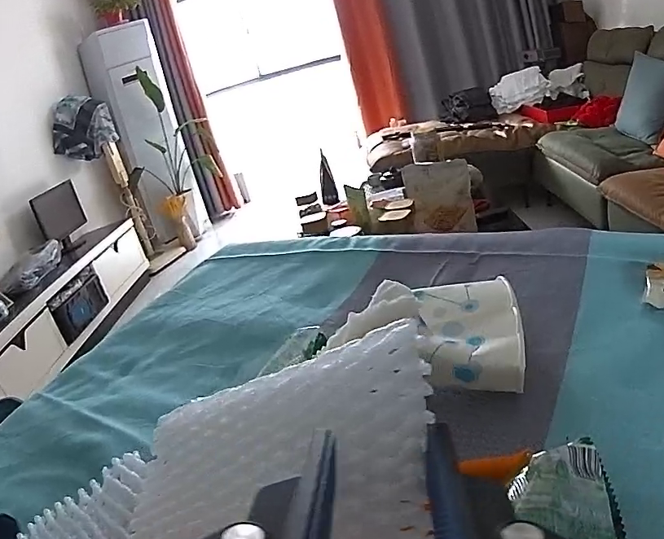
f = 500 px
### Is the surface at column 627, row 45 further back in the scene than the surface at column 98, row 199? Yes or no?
no

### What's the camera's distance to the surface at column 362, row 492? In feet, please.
0.4 feet

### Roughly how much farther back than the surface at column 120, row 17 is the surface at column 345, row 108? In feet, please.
2.6 feet

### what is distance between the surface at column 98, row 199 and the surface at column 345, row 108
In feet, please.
6.9 feet

